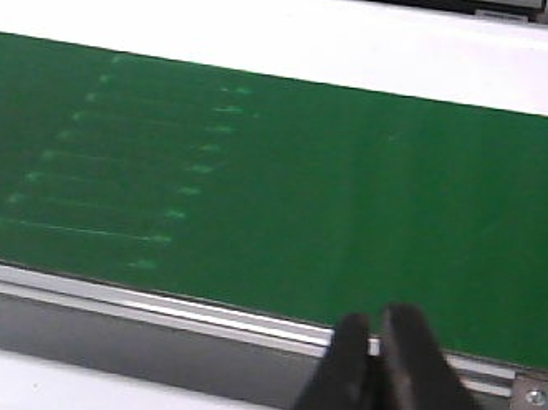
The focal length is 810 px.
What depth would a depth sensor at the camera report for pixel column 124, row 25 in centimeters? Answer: 58.5
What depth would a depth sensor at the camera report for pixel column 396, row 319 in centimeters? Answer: 10.9
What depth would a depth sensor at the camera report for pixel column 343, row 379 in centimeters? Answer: 9.2
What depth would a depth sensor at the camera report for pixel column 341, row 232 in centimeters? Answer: 35.4
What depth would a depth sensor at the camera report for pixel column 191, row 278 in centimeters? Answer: 34.4
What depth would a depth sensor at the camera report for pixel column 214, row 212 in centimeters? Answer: 36.7
